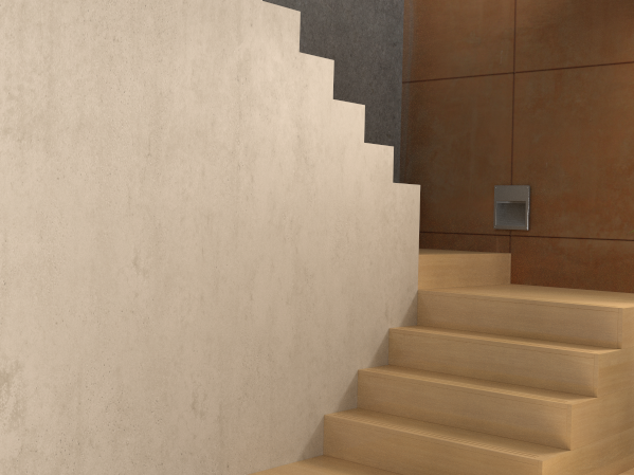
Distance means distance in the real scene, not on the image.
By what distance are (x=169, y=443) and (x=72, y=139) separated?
4.04 feet

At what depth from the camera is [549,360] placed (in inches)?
165

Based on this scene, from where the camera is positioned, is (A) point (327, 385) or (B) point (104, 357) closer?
(B) point (104, 357)

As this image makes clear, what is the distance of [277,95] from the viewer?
158 inches

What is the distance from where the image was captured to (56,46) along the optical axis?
3.11 m

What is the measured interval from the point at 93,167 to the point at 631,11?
3342 millimetres

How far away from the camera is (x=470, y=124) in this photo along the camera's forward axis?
19.2ft

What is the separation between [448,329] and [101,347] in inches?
79.6

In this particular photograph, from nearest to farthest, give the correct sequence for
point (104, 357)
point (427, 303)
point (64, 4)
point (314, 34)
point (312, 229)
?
point (64, 4) → point (104, 357) → point (312, 229) → point (427, 303) → point (314, 34)

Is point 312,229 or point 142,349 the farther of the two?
point 312,229

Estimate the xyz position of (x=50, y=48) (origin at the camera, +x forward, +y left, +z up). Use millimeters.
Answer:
(3086, 900, 639)

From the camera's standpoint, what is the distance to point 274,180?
4004 millimetres

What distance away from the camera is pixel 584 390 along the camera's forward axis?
409 cm

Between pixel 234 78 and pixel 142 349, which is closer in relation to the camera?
pixel 142 349

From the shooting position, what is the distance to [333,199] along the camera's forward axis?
4.33 m

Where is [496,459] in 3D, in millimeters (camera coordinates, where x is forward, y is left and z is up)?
(3791, -699, -867)

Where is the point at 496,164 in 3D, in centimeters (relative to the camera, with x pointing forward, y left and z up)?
(573, -108, 44)

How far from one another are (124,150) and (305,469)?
5.31 ft

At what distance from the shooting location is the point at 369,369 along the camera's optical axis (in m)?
4.53

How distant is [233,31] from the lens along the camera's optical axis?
3.77m

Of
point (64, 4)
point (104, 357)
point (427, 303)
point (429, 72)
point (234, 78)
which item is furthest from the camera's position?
point (429, 72)

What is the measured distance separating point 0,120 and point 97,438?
1.18 m

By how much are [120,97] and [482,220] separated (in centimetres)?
303
